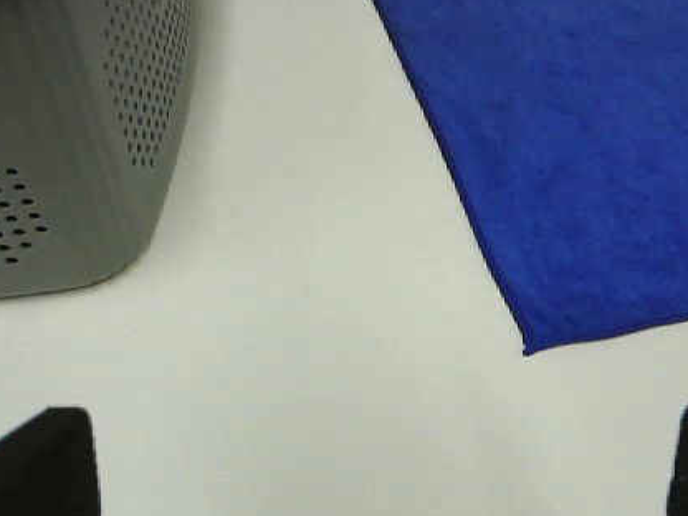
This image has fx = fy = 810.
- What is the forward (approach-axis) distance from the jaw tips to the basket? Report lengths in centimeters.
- about 25.3 centimeters
